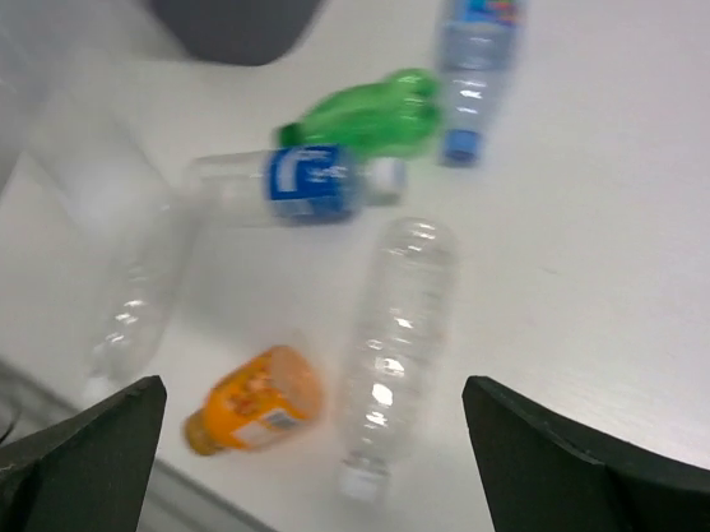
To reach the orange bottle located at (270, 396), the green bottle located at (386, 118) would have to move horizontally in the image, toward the left.
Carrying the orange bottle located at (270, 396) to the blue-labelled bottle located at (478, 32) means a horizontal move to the right in the frame.
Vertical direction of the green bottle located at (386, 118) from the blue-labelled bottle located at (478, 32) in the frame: down
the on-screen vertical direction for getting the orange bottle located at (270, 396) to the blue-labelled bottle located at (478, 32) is up
